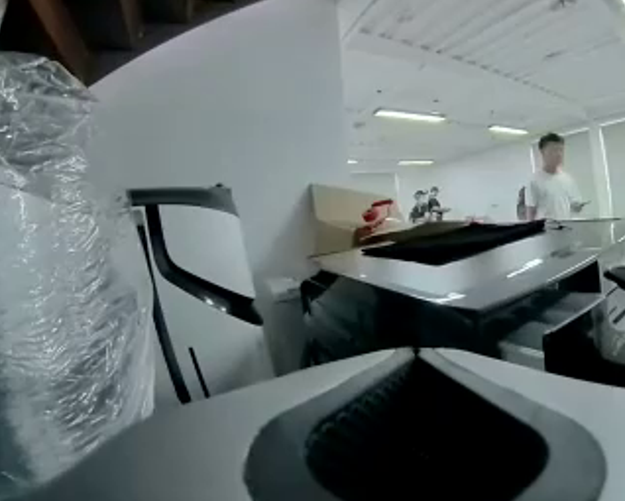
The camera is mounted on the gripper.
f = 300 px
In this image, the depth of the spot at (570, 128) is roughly 3380 mm.
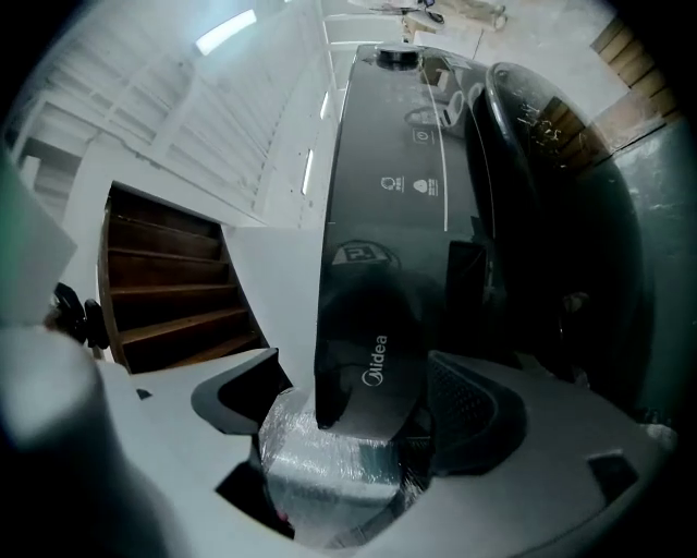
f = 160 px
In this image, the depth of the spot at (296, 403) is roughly 449 mm.
